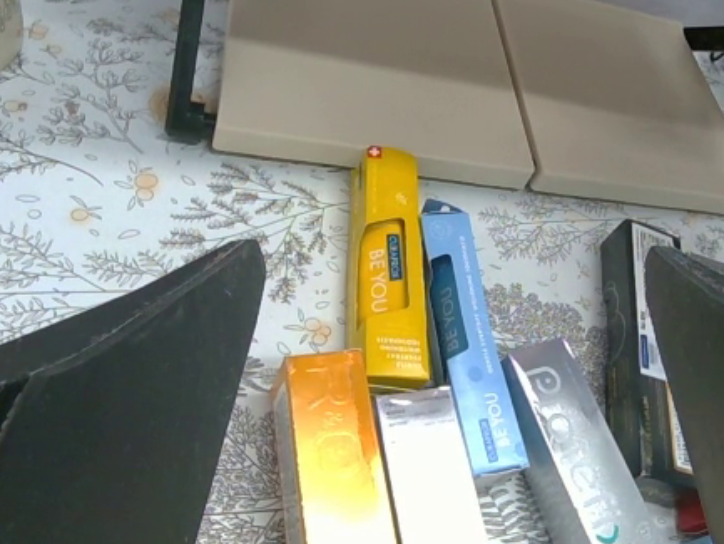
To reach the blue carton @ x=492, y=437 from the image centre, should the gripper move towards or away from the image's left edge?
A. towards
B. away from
B
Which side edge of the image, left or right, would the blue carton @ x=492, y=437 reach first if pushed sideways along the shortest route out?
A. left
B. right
B
